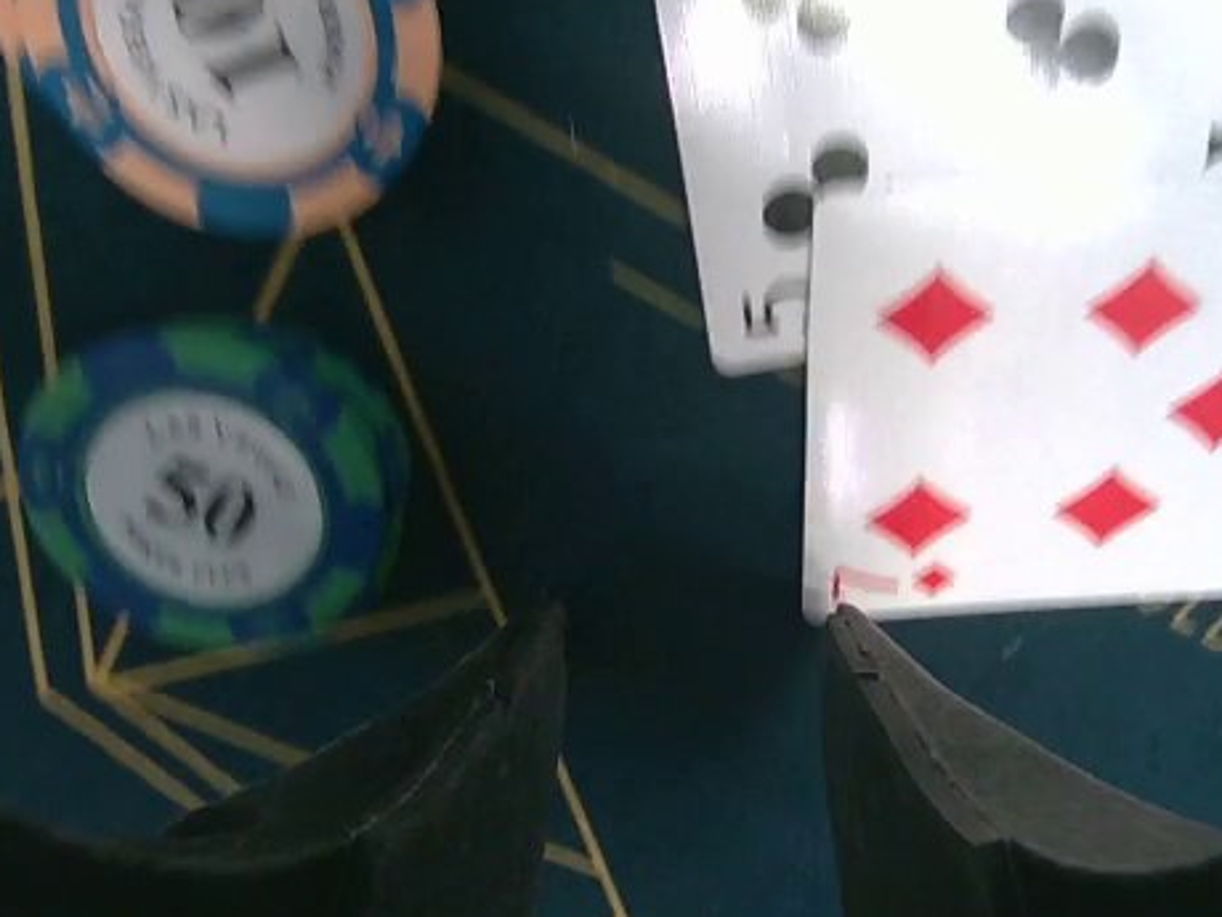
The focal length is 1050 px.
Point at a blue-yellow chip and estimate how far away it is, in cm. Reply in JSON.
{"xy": [229, 17], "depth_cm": 10.1}
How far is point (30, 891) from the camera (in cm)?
3.7
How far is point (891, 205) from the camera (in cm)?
12.8
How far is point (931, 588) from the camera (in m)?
0.155
